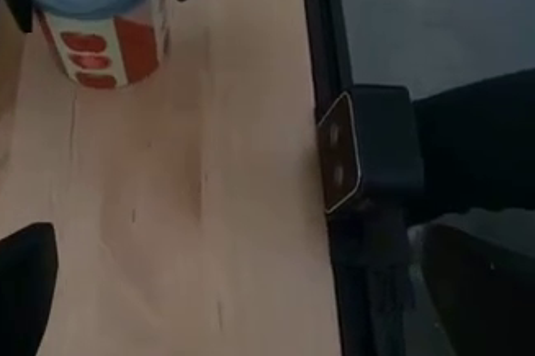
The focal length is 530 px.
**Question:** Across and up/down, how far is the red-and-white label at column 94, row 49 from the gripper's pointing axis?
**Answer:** left by 2.3in and up by 0.9in

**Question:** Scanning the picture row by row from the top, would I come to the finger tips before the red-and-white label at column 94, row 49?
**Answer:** no

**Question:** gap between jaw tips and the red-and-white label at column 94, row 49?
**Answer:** approximately 6.1in

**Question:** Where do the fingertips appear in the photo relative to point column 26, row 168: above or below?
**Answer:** below

